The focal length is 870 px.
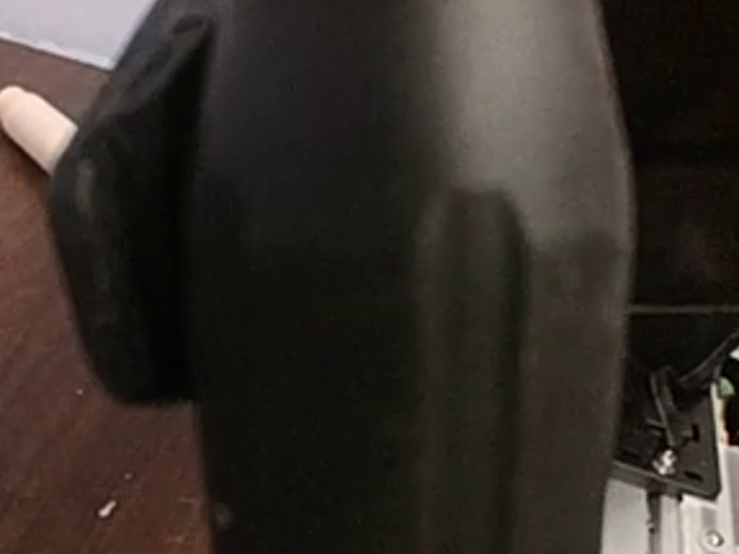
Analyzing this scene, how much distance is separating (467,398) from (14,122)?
0.53 meters

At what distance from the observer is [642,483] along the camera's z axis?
403mm

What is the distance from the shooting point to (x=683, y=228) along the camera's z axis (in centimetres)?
11.0

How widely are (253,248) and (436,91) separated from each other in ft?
0.04

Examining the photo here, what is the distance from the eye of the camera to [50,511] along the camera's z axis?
31.3 centimetres

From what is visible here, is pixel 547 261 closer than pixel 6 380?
Yes

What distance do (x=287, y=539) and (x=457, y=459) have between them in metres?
0.01

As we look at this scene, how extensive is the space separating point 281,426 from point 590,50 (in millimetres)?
26

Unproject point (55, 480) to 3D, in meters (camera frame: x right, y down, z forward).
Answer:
(-0.126, 0.080, 0.325)

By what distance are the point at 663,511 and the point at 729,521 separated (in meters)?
0.04

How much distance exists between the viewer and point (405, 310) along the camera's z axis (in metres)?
0.04

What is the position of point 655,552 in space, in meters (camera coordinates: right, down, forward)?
(0.133, 0.127, 0.374)

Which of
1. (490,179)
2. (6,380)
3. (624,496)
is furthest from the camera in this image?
(624,496)

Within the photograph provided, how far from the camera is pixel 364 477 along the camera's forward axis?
44mm

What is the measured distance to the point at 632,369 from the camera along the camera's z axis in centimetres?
45.3

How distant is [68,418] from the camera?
354 millimetres

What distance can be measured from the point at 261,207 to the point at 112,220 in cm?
1.3

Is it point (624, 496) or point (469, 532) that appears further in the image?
point (624, 496)

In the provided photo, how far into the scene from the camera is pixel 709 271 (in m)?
0.11

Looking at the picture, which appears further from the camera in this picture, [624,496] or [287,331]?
[624,496]

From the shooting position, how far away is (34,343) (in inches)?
15.12

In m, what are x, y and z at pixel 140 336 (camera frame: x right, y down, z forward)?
(-0.014, 0.004, 0.052)

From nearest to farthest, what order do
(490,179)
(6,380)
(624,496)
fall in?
(490,179) → (6,380) → (624,496)
